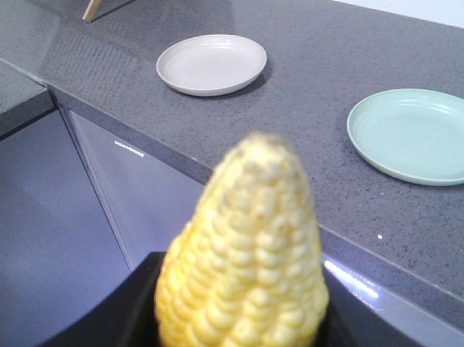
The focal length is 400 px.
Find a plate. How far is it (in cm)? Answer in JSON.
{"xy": [205, 65], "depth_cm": 75.4}
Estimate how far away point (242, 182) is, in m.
0.080
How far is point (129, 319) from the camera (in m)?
0.080
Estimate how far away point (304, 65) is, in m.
0.740
